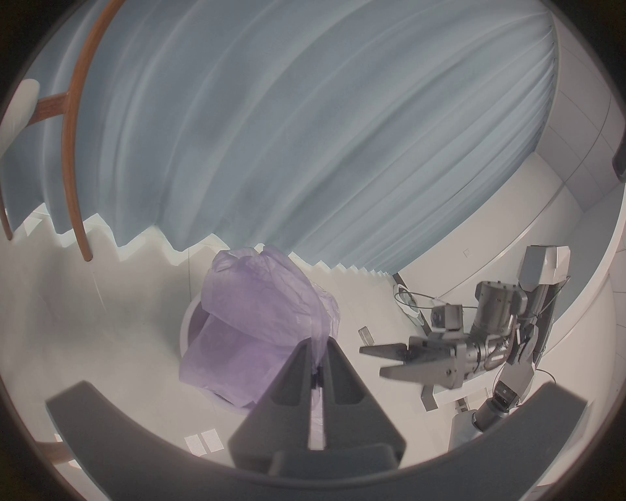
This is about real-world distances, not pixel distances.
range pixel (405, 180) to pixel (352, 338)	0.746 metres
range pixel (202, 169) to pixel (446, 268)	2.318 metres
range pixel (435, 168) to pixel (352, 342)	0.883 metres
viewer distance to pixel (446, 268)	1.692 metres
